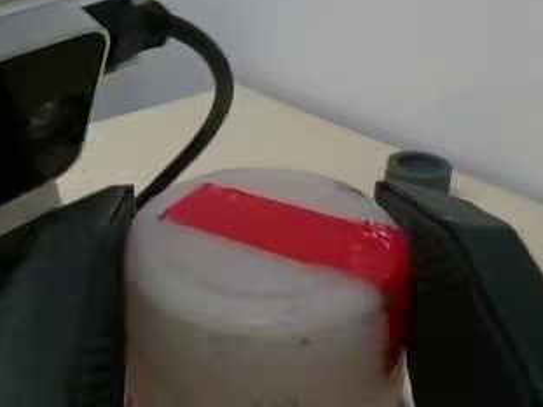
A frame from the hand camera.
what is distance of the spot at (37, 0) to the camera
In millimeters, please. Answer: 116 millimeters
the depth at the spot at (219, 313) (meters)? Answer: 0.082 meters
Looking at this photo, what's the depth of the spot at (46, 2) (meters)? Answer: 0.117 meters
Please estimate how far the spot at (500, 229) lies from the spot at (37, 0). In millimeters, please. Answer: 84 millimeters
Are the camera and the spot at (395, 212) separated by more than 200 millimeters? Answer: nope
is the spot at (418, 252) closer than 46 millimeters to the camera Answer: nope
